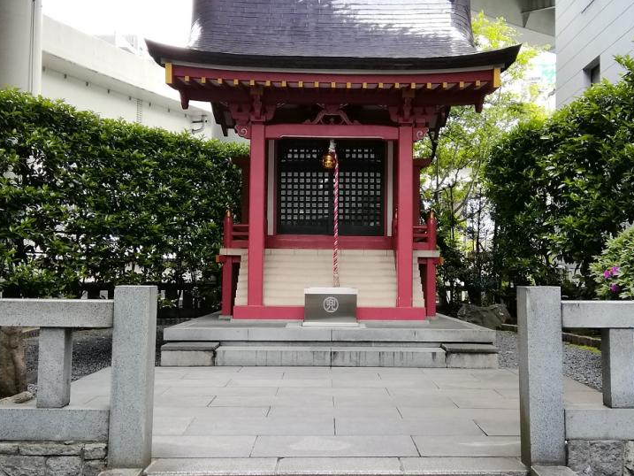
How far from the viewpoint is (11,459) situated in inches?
130

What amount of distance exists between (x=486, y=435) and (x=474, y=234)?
9.83m

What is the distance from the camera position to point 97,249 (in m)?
9.00

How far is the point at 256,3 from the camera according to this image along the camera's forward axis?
10231mm

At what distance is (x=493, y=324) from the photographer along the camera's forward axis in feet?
36.7

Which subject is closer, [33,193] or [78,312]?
[78,312]

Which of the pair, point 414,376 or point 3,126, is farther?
point 3,126

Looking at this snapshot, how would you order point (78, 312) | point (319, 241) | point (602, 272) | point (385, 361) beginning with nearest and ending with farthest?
point (78, 312), point (602, 272), point (385, 361), point (319, 241)

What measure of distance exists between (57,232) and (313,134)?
14.2 feet

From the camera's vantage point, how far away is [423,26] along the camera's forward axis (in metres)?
9.58

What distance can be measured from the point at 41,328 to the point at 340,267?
651cm

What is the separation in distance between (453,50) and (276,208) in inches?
167

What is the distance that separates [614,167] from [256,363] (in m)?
5.95

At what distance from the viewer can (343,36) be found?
9.49 meters

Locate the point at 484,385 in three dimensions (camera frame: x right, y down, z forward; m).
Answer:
(1.80, 1.58, 5.84)

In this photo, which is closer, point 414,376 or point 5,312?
point 5,312

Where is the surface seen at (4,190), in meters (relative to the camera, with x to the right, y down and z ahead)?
(-4.44, -0.67, 7.95)

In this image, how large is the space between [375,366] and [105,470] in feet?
13.9

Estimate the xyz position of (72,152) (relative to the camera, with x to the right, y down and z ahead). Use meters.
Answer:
(-3.86, -1.35, 8.79)

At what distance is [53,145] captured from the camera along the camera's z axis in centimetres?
840

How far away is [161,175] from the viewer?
32.0 feet

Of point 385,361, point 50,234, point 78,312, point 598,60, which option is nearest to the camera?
point 78,312

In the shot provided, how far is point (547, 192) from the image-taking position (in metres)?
9.78
